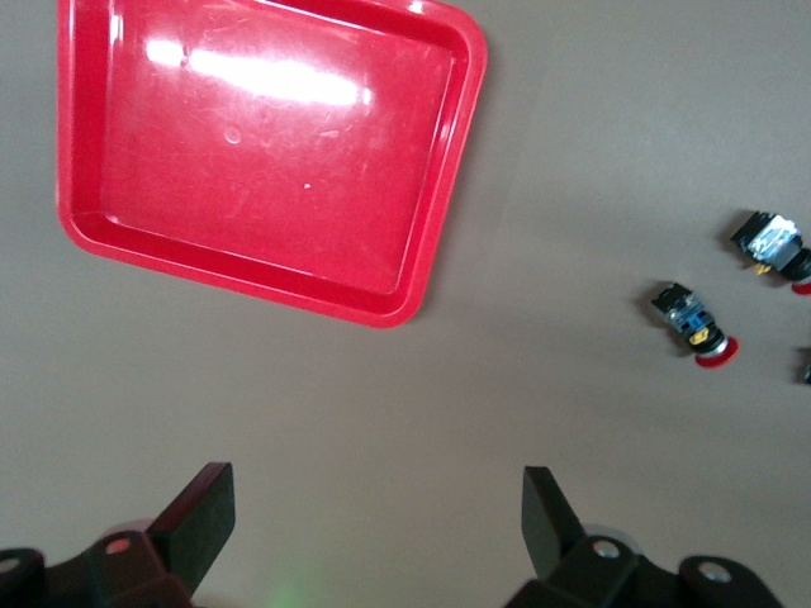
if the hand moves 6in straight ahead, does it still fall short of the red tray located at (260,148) Yes
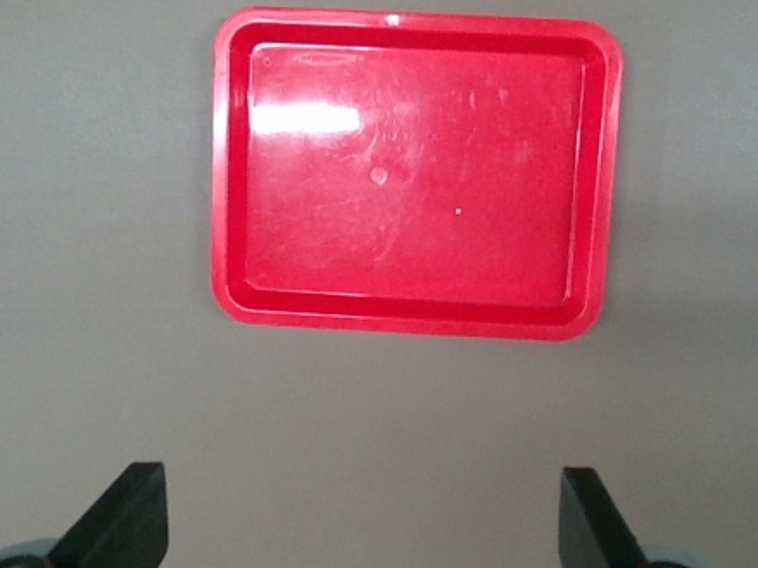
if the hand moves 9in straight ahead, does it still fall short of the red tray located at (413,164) Yes
